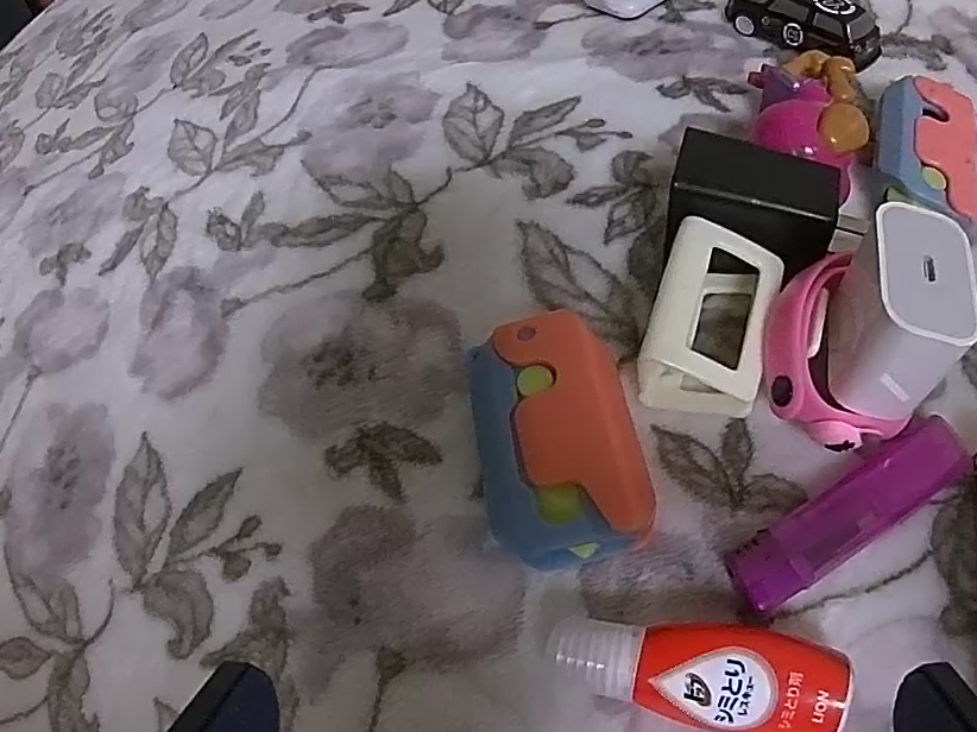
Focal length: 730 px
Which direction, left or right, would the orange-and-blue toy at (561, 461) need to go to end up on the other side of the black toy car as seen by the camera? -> right
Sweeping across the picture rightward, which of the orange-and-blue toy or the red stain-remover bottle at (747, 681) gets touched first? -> the orange-and-blue toy
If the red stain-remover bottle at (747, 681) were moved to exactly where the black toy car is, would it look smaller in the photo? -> yes
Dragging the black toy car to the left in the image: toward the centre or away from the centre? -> toward the centre
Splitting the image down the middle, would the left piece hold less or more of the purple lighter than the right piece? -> less
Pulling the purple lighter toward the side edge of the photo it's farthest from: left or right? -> left
